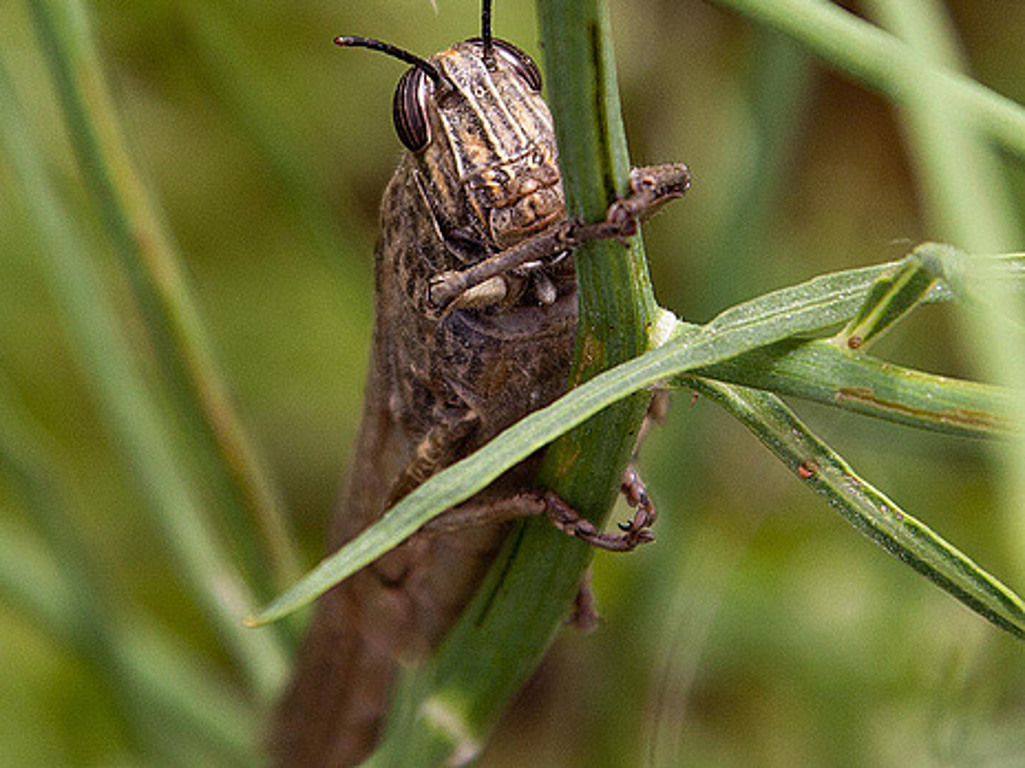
Question: Need depth of the green leaf at (595, 398) from the camera. A rough figure will do. Reply in plain English.
Answer: From where the picture was taken, the green leaf at (595, 398) is about 9 centimetres away.

Question: Can you tell how far the spot at pixel (564, 36) is from the camera? A rough figure will do. Reply in plain English.
Answer: The picture puts the spot at pixel (564, 36) at a depth of 8 centimetres.

Question: Work out whether the spot at pixel (460, 550) or the spot at pixel (867, 56) is the more distant one. Reply in plain English.
Answer: Seen from the camera, of the spot at pixel (460, 550) and the spot at pixel (867, 56) the further one is the spot at pixel (460, 550).

Question: Tell me the distance from the viewpoint to the spot at pixel (785, 358). A rough figure will do. Reply in plain English.
Answer: The spot at pixel (785, 358) lies at roughly 9 centimetres from the camera.

